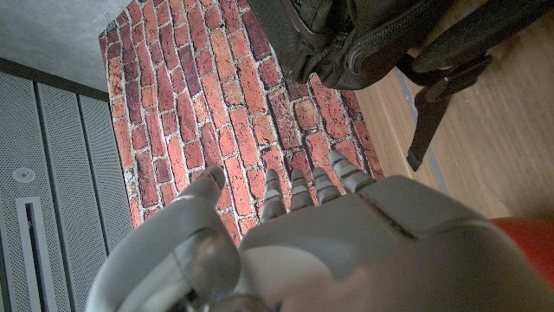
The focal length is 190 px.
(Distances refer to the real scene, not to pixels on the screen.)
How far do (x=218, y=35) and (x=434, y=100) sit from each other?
724 mm

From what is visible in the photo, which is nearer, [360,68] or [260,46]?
[360,68]

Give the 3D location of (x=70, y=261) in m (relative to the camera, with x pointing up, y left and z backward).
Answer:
(-0.487, 1.066, -1.017)

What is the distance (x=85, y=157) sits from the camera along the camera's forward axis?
1.226 m

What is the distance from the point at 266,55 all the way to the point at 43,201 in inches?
52.20

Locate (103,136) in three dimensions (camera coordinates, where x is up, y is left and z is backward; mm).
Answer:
(158, 1200, -1366)

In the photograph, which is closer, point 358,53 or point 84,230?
point 358,53

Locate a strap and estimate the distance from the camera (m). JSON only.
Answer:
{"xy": [441, 95], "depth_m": 0.147}

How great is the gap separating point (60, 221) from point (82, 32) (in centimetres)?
93.7

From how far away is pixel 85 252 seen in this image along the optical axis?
108.1 centimetres

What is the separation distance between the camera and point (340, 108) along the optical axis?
1.802 ft

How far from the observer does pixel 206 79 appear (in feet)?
2.232

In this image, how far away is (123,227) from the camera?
1286 mm

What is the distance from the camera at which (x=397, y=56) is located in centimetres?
18.2

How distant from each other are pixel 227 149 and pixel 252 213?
209 millimetres

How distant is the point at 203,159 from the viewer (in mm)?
662

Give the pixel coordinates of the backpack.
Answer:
(347,35)

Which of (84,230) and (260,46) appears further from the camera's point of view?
(84,230)

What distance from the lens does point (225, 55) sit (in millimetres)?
668
